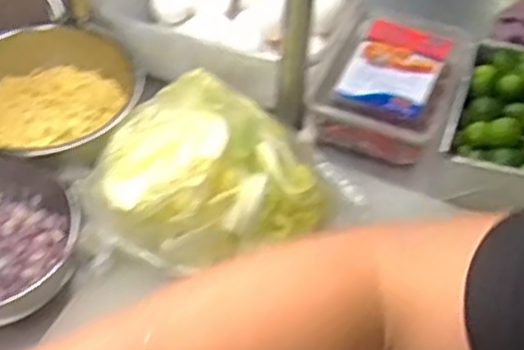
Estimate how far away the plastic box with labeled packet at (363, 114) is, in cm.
65.6
